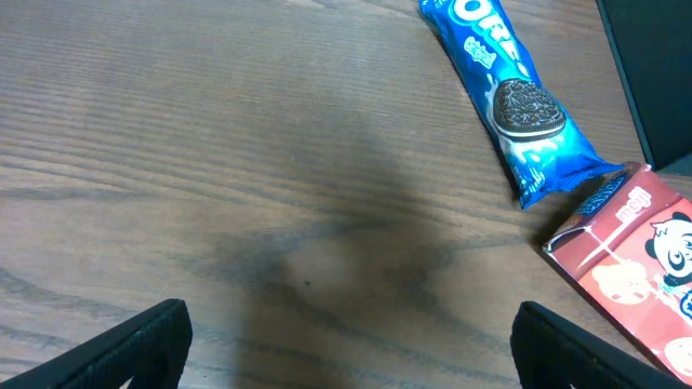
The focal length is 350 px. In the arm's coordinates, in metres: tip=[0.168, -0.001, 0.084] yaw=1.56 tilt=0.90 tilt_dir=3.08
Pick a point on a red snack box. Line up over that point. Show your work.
Red snack box: at (621, 244)
Going straight down, the gripper lands at: (334, 338)
Error right in the picture ≈ 0.143 m
Error up in the picture ≈ 0.043 m
Picture right, in the arm's axes = (cos(yaw), sin(yaw)) = (cos(1.56), sin(1.56)) = (0.011, 1.000)
Picture up, in the arm's axes = (-sin(yaw), cos(yaw)) = (-1.000, 0.011)
Move = error right × picture right + error up × picture up = 0.143 × (0.011, 1.000) + 0.043 × (-1.000, 0.011) = (-0.041, 0.143) m
Goal = tip + move = (0.168, -0.001) + (-0.041, 0.143) = (0.127, 0.142) m
Length of the move = √((-0.041)² + 0.143²) = 0.149 m
Lined up already (within 0.02 m)? 0.149 ≥ 0.02, so no
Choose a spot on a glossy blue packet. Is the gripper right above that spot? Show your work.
Glossy blue packet: at (551, 157)
Going straight down, the gripper lands at: (334, 338)
Error right in the picture ≈ 0.120 m
Error up in the picture ≈ 0.094 m
Picture right, in the arm's axes = (cos(yaw), sin(yaw)) = (cos(1.56), sin(1.56)) = (0.011, 1.000)
Picture up, in the arm's axes = (-sin(yaw), cos(yaw)) = (-1.000, 0.011)
Move = error right × picture right + error up × picture up = 0.120 × (0.011, 1.000) + 0.094 × (-1.000, 0.011) = (-0.093, 0.121) m
Goal = tip + move = (0.168, -0.001) + (-0.093, 0.121) = (0.075, 0.120) m
Length of the move = √((-0.093)² + 0.121²) = 0.153 m
Lined up (within 0.02 m)? 0.153 ≥ 0.02, so no
